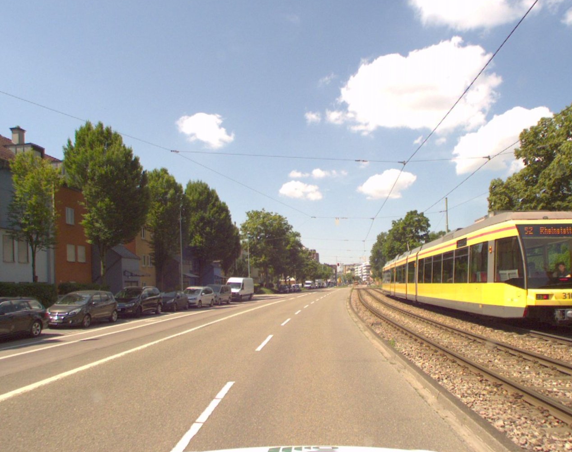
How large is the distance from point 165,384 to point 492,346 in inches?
291

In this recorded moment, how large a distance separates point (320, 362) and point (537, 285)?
6.33 m

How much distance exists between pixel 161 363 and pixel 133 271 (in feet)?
93.8

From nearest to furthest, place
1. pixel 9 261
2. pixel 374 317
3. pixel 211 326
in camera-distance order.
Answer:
pixel 211 326, pixel 374 317, pixel 9 261

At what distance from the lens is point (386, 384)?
246 inches

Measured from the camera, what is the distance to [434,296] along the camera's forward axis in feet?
63.7

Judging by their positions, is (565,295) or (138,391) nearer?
(138,391)

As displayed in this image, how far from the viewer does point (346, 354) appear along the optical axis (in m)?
8.96

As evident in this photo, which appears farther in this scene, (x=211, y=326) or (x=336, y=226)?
(x=336, y=226)

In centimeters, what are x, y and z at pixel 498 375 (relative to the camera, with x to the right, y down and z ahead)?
(311, 216, 610)

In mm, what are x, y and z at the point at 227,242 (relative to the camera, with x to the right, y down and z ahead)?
(-6761, 2132, 51912)

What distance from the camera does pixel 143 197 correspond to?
31498mm

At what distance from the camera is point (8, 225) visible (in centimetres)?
2574

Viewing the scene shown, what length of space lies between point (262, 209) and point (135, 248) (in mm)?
40718

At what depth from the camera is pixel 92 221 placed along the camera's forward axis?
102ft

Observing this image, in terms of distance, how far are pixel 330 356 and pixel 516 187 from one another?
3548 centimetres

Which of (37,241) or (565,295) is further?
(37,241)

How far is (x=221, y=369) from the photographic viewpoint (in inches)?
301

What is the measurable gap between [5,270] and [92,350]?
18527mm

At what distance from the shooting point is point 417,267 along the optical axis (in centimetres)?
2342

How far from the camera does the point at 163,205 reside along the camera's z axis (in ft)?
132

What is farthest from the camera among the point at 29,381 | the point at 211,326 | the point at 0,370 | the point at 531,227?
the point at 211,326

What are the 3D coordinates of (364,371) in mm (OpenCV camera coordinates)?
(1353, 2468, 7231)
